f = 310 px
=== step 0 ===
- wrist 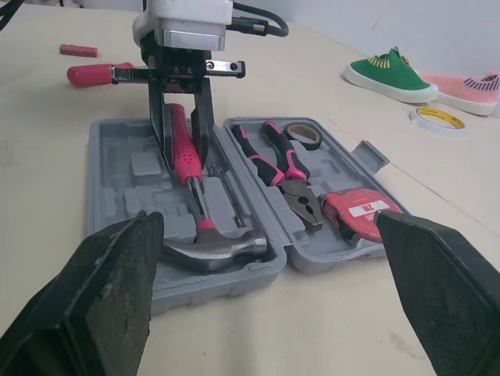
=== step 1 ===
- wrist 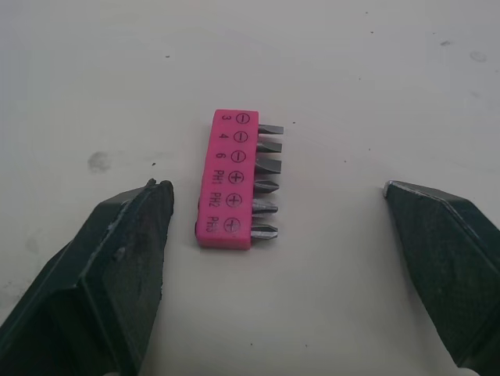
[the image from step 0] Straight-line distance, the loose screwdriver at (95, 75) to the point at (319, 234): 32.9 cm.
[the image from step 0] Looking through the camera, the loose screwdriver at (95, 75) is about 37.1 cm away.
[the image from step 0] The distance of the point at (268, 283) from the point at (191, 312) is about 4.8 cm.
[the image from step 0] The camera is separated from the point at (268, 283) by 18.7 cm.
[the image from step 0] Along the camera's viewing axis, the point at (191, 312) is 16.8 cm out.
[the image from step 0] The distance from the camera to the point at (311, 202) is 24.0 cm.
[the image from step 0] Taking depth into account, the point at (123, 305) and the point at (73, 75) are 37.6 cm apart.
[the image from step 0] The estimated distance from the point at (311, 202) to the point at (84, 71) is 31.3 cm.
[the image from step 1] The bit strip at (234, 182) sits 9.2 cm from the camera.
